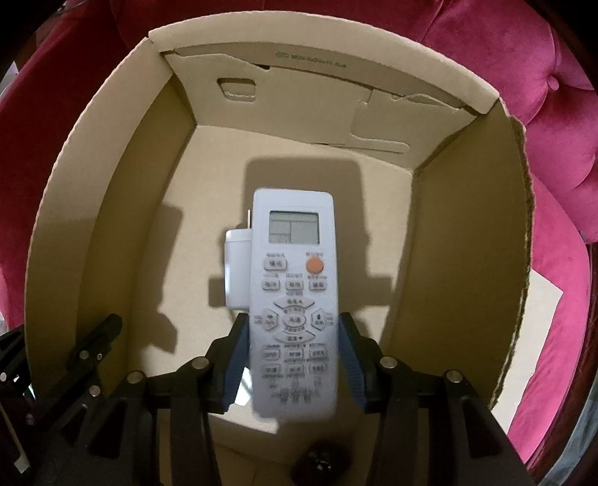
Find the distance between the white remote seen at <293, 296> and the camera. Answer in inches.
It's roughly 4.5 in from the lens.
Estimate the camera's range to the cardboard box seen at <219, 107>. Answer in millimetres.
Roughly 149 mm from the viewpoint.
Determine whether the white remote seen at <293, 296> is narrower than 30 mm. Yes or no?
No.
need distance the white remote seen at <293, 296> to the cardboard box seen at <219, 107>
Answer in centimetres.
My estimate is 15.8 cm.
